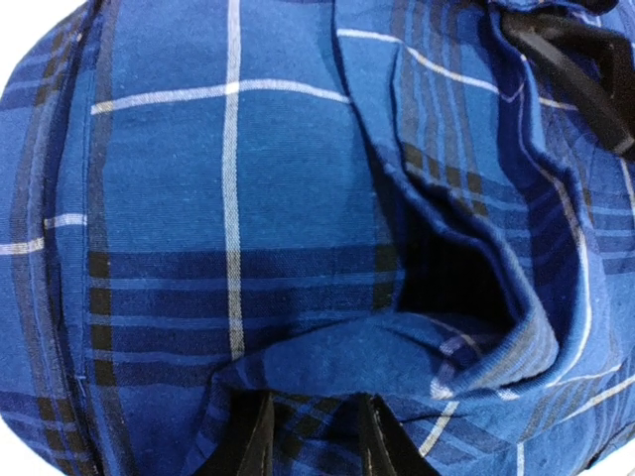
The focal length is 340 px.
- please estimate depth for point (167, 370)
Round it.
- about 8 centimeters
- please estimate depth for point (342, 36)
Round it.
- about 10 centimeters
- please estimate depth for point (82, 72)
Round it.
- about 8 centimeters
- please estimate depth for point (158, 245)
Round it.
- about 8 centimeters
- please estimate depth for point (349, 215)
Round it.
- about 8 centimeters
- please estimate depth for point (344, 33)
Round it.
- about 10 centimeters
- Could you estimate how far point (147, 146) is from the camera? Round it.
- about 8 centimeters
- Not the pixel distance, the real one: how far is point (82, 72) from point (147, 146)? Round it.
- about 4 centimeters
